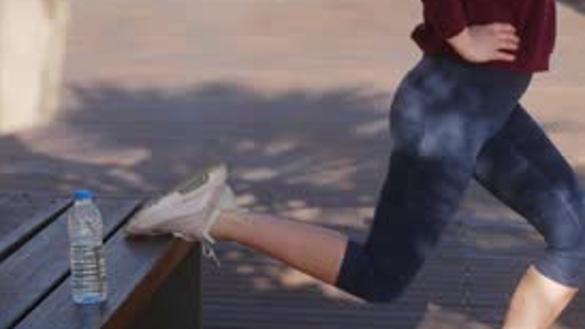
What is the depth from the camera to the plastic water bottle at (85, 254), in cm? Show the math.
Edges: (83, 189), (90, 305)
Actual span across the line of sight ≈ 26.2 cm
Span in pixels = √((90 − 83)² + (305 − 189)²) = 116 px
Focal length ≈ 1240 px
Depth = focal length × actual span ÷ span in pixels = 1240 × 26.2 ÷ 116 = 280.1 cm
